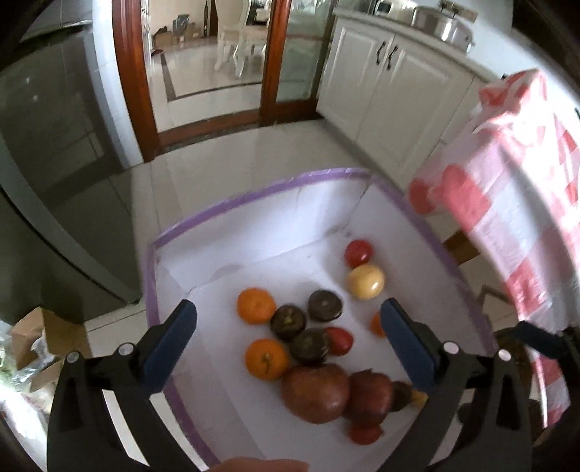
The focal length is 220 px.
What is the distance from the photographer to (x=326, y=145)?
1255 mm

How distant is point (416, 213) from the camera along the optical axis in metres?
0.222

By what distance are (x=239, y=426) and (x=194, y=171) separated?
1.094 metres

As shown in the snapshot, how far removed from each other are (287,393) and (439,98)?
0.974 m

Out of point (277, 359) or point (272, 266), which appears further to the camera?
point (272, 266)

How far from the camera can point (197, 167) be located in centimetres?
104.1

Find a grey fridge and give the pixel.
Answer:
(54, 145)

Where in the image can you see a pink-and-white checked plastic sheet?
(508, 218)

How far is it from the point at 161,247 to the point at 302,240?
0.180m

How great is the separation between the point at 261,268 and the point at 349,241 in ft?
0.442

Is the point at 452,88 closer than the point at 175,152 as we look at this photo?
Yes

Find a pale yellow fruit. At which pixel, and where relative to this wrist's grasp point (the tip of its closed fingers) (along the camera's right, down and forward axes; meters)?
(365,280), offset (0.091, 0.015, 0.123)

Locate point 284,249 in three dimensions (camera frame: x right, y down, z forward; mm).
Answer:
(-7, 15, 294)

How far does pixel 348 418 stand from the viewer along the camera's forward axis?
174 mm

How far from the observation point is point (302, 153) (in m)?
1.186

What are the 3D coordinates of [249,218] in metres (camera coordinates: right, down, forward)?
(-0.039, -0.021, 0.220)

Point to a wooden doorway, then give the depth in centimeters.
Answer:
[134,91], 72.1 centimeters

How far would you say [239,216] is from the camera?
212 mm

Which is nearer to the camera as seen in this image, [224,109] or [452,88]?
[452,88]

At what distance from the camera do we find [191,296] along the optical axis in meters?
0.249

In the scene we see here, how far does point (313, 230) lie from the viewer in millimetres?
291
